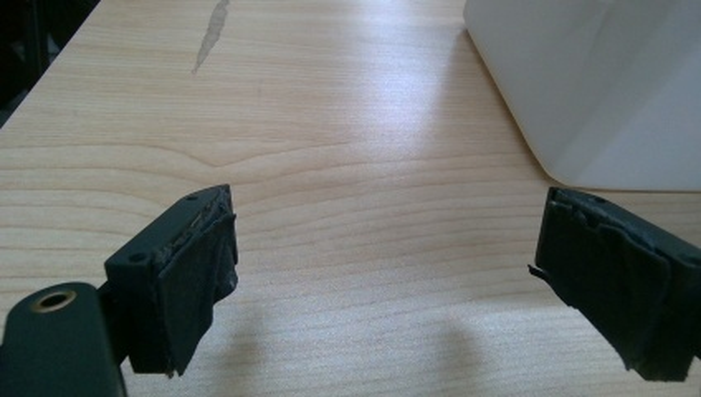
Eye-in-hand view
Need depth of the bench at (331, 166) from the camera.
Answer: 0.154 metres
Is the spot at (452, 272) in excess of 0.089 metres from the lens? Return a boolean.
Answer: true
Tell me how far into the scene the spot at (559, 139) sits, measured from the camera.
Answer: 0.148 metres
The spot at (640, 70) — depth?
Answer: 0.112 metres
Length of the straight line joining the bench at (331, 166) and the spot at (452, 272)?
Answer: 0.065 metres
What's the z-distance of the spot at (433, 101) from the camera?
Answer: 0.191 metres
